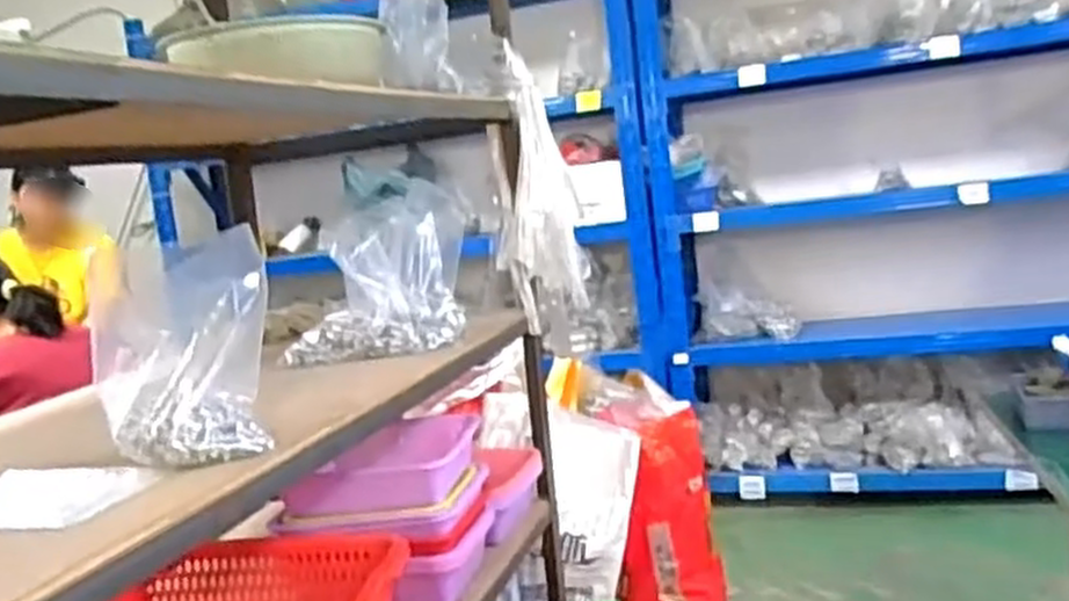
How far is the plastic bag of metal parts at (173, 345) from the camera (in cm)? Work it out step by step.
Edge pixels: (188, 245), (188, 467)
Actual span ≈ 22.1 cm
Apparent span = 467 - 245 = 222 px
Focal length ≈ 900 px
Distance = focal length × actual span / apparent span = 900 × 22.1 / 222 = 89.6 cm
